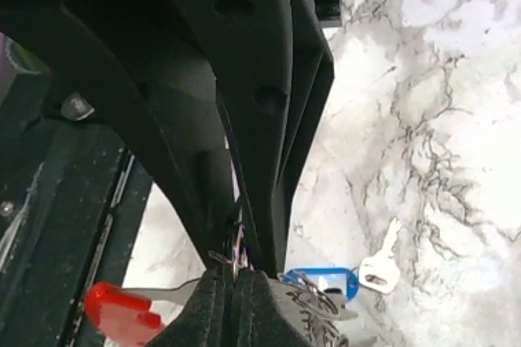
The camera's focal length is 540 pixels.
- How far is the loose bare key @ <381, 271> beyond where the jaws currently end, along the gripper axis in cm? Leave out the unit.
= 11.0
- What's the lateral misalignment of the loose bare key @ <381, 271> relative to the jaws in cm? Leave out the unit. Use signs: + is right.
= 8.1
